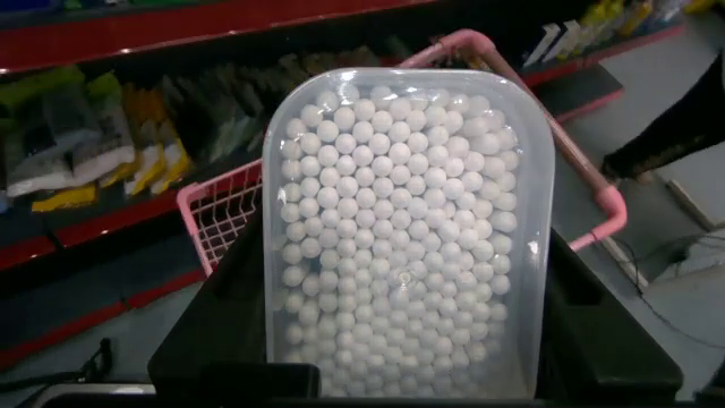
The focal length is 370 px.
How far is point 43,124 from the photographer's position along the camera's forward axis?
688 millimetres

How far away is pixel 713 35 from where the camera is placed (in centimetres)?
259.2

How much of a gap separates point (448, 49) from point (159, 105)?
61.1 cm

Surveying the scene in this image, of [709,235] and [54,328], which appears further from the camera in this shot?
[709,235]

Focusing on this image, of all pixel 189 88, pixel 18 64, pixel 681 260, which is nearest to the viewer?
pixel 18 64

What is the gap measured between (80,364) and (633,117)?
269.7 cm

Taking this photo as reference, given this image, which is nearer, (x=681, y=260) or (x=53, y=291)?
(x=53, y=291)

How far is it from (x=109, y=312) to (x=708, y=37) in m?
3.813

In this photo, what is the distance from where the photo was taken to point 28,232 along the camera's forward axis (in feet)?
2.261

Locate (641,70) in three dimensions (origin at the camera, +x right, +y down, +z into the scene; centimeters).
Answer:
(174.8, -83.4, 223.9)

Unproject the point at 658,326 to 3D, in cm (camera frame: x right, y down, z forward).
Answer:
(124.2, 50.0, 150.5)

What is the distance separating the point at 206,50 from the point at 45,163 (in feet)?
1.283

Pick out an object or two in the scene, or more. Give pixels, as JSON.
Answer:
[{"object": "pink cart", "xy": [216, 210]}]

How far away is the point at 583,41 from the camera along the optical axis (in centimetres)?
120.1

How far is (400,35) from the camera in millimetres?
1106

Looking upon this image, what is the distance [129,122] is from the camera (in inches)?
30.00

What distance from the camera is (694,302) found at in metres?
1.607

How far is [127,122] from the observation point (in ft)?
2.459
